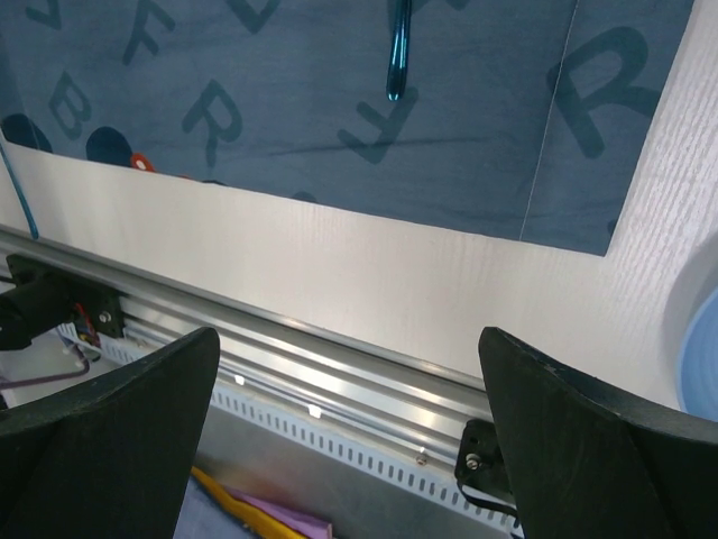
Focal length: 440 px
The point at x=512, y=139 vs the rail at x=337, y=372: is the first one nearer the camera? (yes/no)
Yes
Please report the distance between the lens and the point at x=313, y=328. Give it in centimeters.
40.0
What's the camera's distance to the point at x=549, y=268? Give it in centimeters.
28.2
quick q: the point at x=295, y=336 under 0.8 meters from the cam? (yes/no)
Yes
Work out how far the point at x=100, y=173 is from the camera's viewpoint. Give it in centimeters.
43.5
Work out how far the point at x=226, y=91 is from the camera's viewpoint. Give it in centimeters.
32.8
